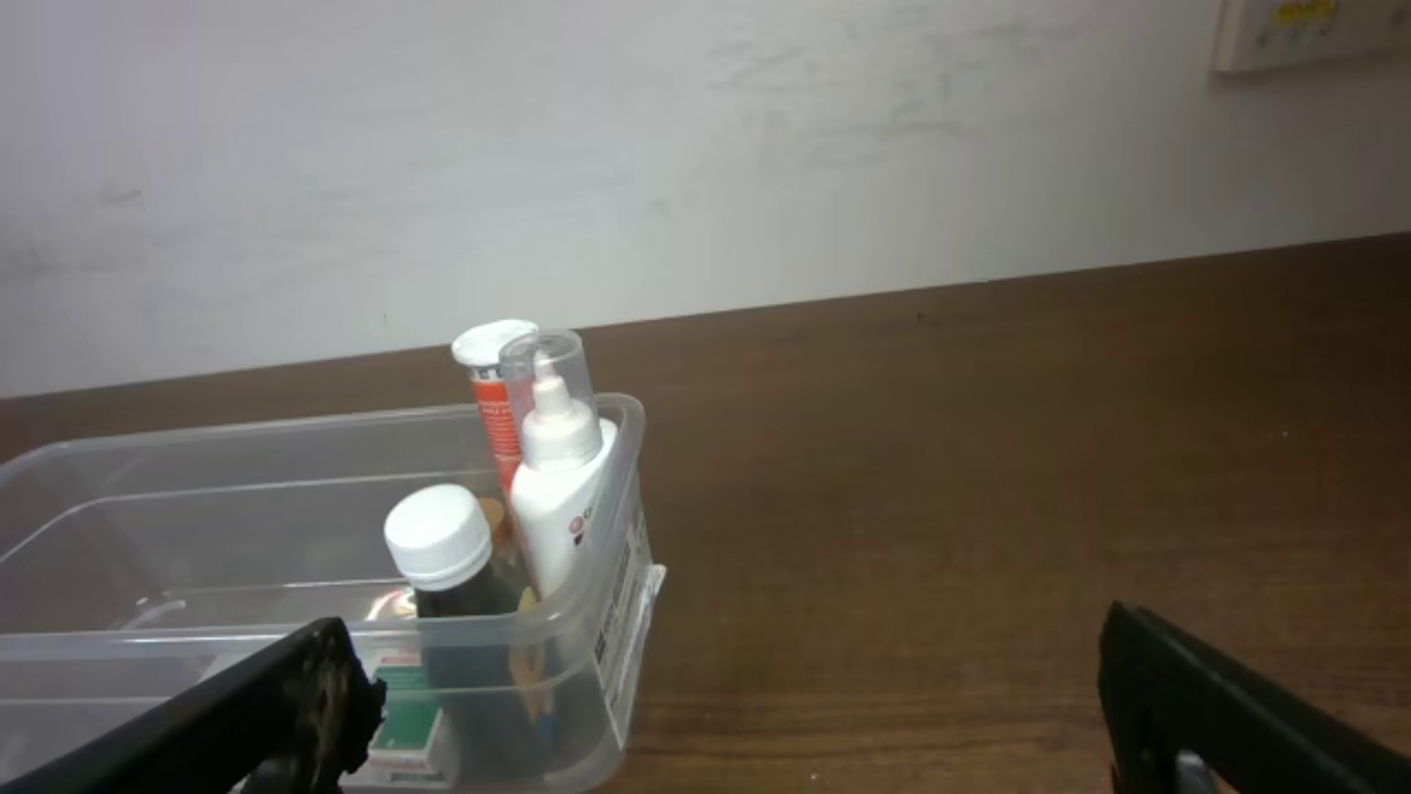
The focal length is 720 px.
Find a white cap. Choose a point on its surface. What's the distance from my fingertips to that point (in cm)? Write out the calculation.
Where the fingertips would meet: at (697, 657), depth: about 9.5 cm
White cap: at (433, 530), depth: about 21.9 cm
Ahead = object depth - fingertip depth = 21.9 - 9.5 = 12.4 cm
Right of the fingertips: about -8.2 cm
Down from the fingertips: about 0.7 cm
Straight-line distance = sqrt(ahead^2 + right^2 + down^2) = sqrt(12.4^2 + (-8.2)^2 + 0.7^2) = 14.9 cm
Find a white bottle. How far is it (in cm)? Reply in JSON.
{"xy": [565, 437], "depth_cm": 25.4}
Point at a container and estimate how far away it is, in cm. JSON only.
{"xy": [192, 537], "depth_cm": 36.9}
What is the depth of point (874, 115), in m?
0.547
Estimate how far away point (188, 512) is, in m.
0.361
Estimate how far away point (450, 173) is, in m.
0.587
